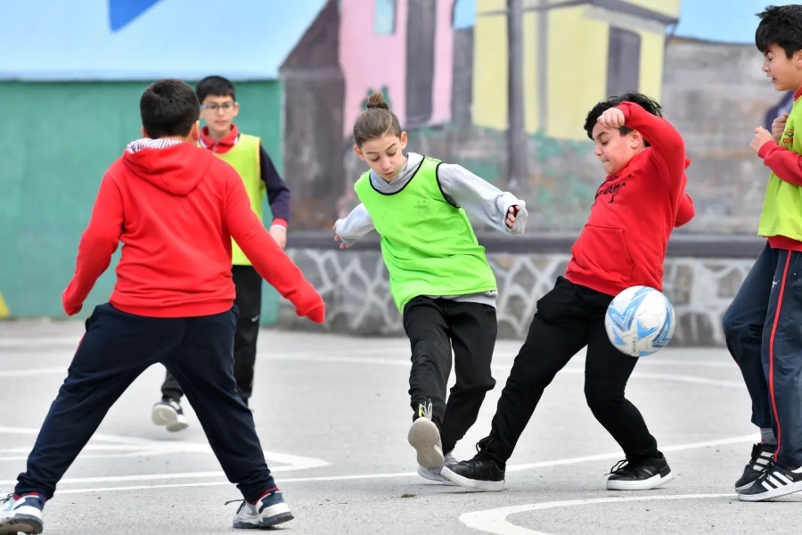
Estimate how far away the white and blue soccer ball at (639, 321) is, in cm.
1085.9
